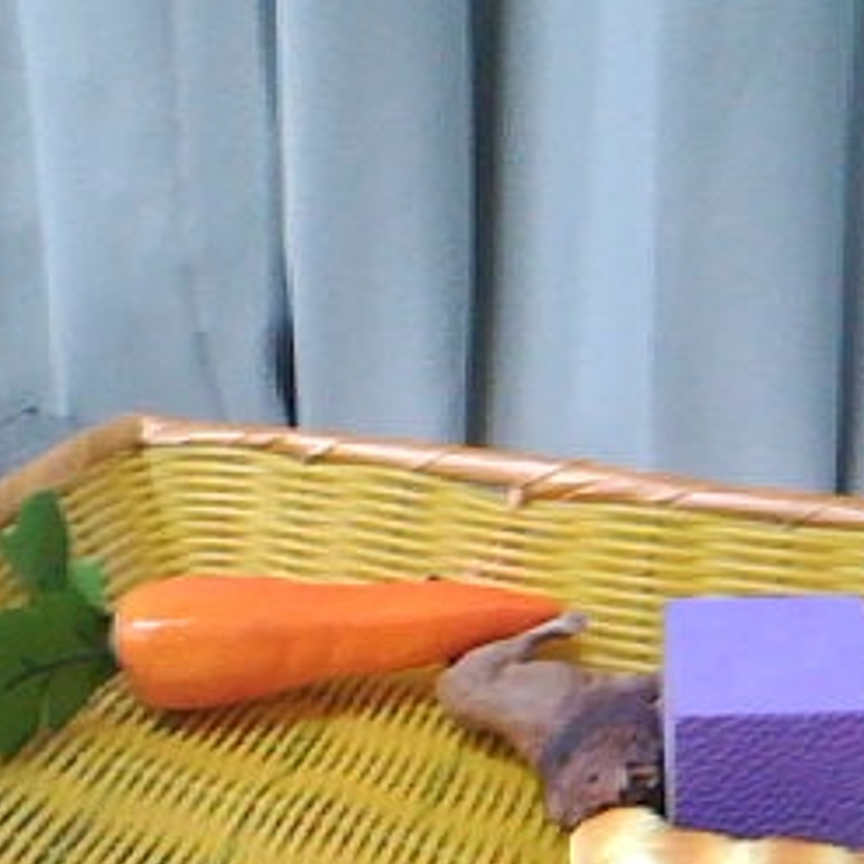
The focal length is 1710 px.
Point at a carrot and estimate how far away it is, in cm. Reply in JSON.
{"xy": [197, 638], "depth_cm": 51.8}
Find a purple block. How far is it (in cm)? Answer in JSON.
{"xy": [771, 680], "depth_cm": 45.5}
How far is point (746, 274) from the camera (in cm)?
67.9
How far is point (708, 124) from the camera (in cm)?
65.4
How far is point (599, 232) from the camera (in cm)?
69.8
